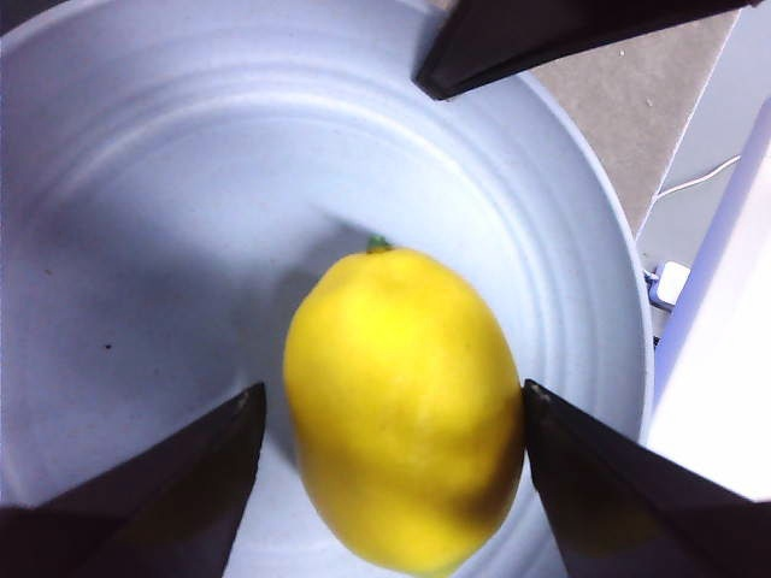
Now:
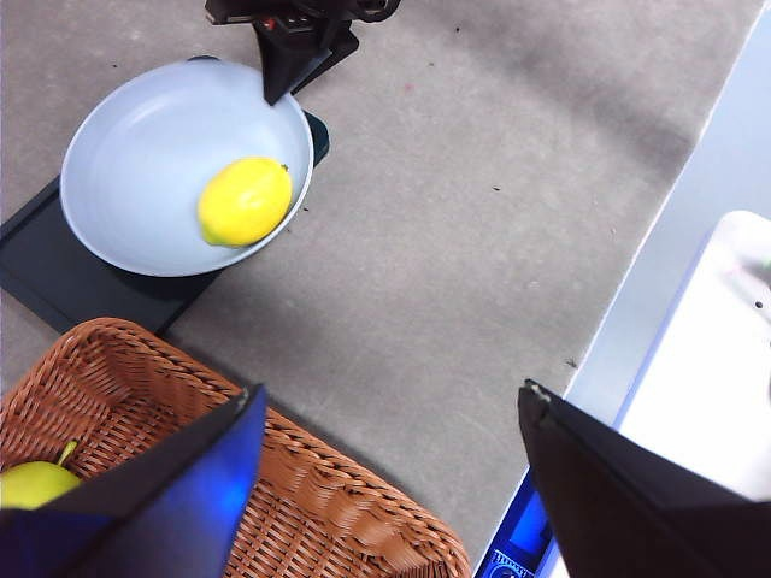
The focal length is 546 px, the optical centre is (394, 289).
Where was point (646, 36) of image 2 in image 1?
out of view
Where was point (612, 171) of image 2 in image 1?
out of view
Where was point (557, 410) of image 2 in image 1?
on the gripper
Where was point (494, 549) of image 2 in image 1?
on the gripper
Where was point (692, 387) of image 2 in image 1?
[750, 348]
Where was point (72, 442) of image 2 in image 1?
out of view
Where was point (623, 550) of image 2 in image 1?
on the gripper
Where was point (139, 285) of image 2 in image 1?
out of view
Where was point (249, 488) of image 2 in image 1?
on the gripper
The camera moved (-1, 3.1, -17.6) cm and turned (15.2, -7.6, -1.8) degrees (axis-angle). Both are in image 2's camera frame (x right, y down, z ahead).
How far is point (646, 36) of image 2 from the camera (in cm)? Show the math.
In image 1: out of view, so can't triangulate
Estimated depth ~ 55.6 cm
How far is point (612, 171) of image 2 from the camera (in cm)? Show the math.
In image 1: out of view, so can't triangulate
Estimated depth ~ 49.0 cm
